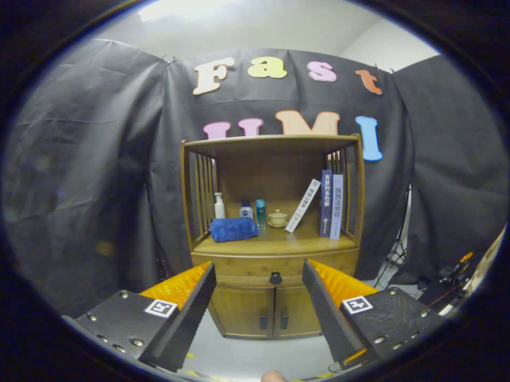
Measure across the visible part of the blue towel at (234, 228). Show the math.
True size ≈ 17.4 cm
Endpoints: (210, 230), (257, 228)
Size in the image = √((257 − 210)² + (230 − 228)²) = 47 px
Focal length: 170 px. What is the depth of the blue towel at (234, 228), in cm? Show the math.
Depth = focal length × true size ÷ size in the image = 170 × 17.4 ÷ 47 = 62.9 cm
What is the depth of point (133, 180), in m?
0.69
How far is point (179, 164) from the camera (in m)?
0.86
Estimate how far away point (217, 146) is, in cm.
54.7
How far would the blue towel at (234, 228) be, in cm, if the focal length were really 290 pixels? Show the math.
Depth = focal length × true size ÷ size in the image = 290 × 17.4 ÷ 47 = 107.4 cm
